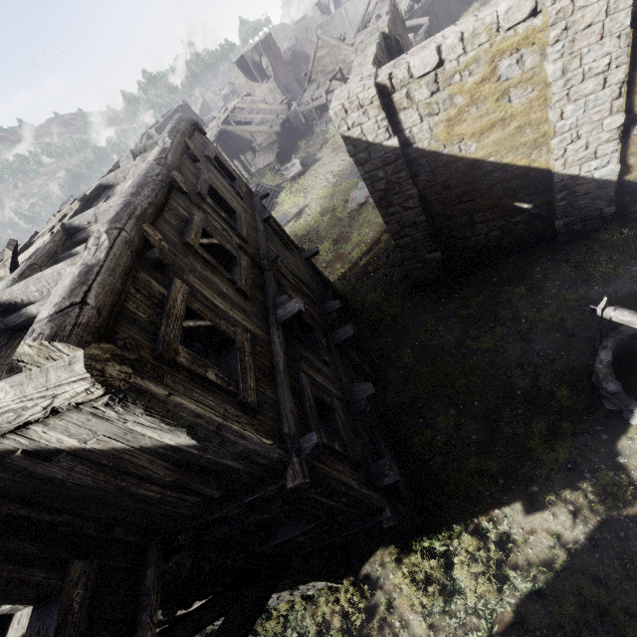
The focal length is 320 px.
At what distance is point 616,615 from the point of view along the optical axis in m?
4.84

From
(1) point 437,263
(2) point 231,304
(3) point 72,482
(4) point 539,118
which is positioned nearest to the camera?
(3) point 72,482

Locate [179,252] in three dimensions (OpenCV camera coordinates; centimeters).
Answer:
(-204, -97, 468)

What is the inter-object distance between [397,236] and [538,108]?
4814 millimetres

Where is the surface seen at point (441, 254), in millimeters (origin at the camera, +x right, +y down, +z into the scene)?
(4399, -2297, 11398)

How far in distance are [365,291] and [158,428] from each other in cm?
1309

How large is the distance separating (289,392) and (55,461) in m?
2.72

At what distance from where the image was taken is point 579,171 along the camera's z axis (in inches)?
328

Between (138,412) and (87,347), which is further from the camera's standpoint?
(138,412)

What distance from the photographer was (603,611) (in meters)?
4.91

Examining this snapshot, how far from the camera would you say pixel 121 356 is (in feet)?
9.13

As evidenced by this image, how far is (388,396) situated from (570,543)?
5592 millimetres

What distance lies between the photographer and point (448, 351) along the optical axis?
10539 mm

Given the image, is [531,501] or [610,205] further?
[610,205]

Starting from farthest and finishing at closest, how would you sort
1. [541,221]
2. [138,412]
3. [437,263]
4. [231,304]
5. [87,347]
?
1. [437,263]
2. [541,221]
3. [231,304]
4. [138,412]
5. [87,347]

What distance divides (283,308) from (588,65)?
26.7ft

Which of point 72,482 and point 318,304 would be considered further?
point 318,304

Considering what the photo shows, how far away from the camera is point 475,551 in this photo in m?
6.39

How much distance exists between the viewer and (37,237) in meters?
6.59

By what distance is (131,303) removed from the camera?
3307mm

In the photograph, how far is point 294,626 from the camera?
24.5 feet

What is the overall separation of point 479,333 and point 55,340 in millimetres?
10627

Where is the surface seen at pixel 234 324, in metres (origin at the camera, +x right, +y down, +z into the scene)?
(-1.28, 0.10, 4.86)
